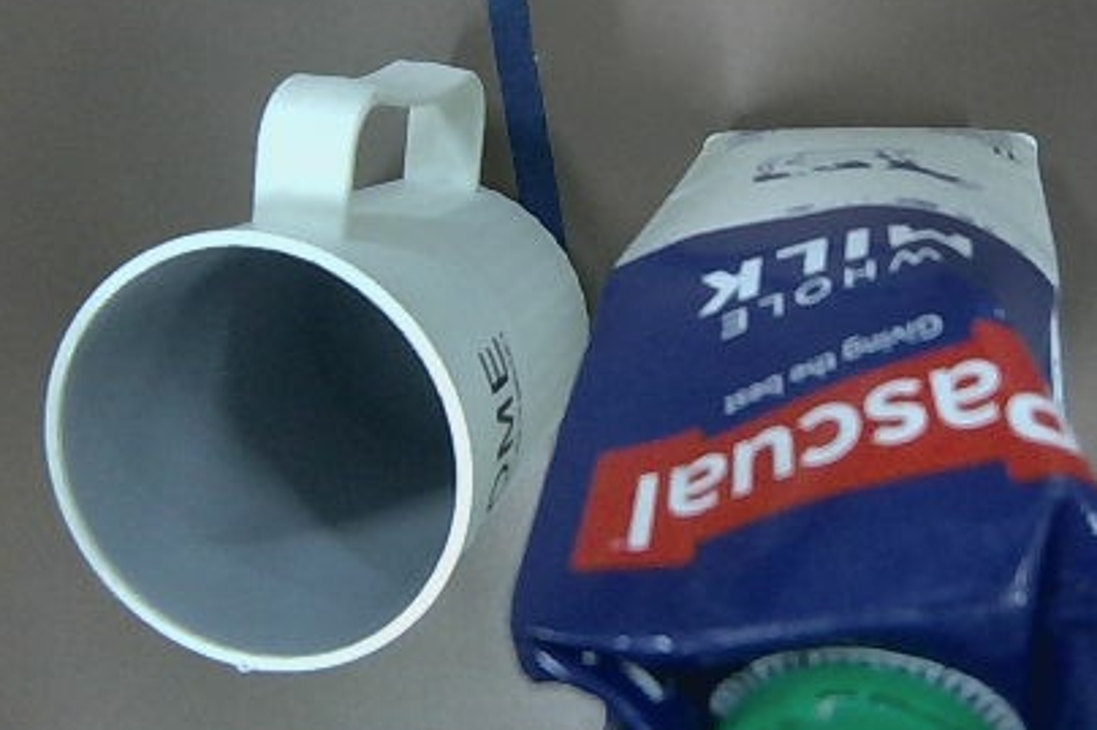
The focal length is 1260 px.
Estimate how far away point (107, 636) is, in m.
0.35
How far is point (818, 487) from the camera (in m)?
0.13
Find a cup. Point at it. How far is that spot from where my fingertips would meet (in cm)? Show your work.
Where the fingertips would meet: pixel (826, 698), depth ≈ 16.0 cm
Cup: pixel (302, 394), depth ≈ 30.5 cm
Forward = object depth − fingertip depth = 30.5 − 16.0 = 14.5 cm
Right of the fingertips ≈ -11.6 cm
Down from the fingertips ≈ -2.1 cm
Total distance = √(forward² + right² + down²) = √(14.5² + (-11.6)² + (-2.1)²) = 18.7 cm
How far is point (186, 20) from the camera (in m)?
0.31
